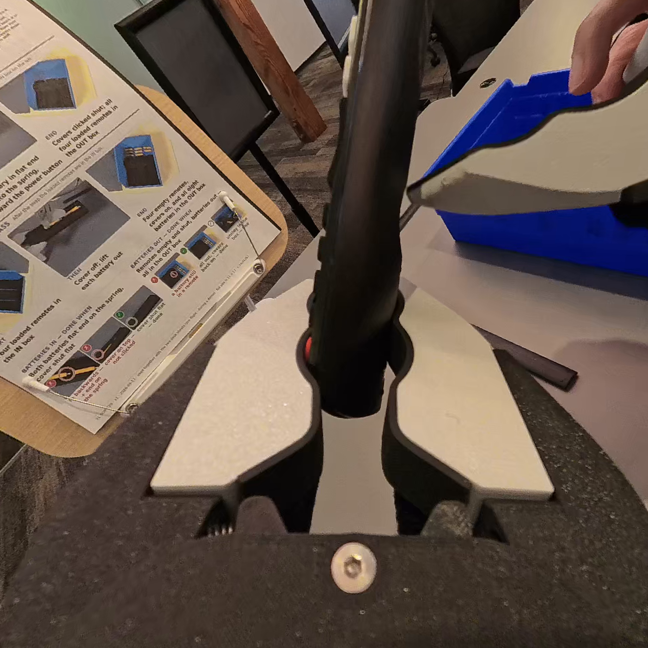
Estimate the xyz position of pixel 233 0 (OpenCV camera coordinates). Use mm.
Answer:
(-570, -2108, 2376)

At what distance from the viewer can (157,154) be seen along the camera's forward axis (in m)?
0.399

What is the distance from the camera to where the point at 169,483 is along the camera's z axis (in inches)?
2.63

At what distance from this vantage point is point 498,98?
1.491ft

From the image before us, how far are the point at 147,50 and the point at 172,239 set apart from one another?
0.569 metres

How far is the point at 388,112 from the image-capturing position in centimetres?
8.4

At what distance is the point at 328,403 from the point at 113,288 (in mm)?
369

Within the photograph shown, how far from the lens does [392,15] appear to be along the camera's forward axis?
82 millimetres

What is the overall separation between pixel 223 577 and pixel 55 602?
2.2 cm

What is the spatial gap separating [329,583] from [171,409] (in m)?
0.047

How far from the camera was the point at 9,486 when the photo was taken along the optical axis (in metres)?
2.351

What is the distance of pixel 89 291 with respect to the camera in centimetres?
38.8

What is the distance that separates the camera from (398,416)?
0.076m

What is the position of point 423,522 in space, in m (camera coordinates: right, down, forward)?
(0.086, 0.165, 0.315)

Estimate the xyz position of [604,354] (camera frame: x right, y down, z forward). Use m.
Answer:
(0.248, 0.026, 0.307)

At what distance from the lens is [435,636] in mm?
44
